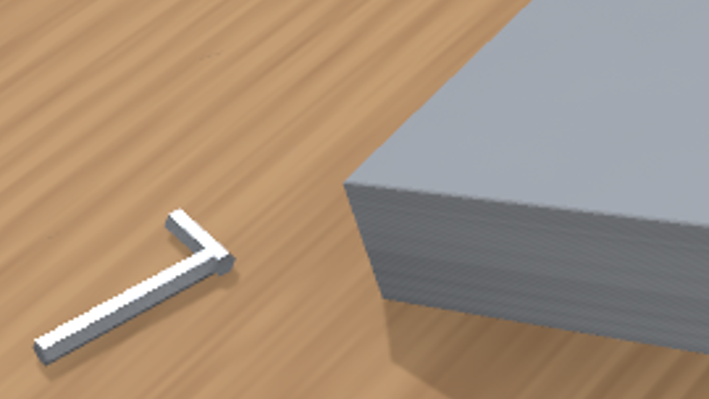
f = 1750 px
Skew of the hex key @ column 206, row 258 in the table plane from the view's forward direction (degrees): 51
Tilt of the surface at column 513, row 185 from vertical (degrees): 71
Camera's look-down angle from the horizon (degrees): 42
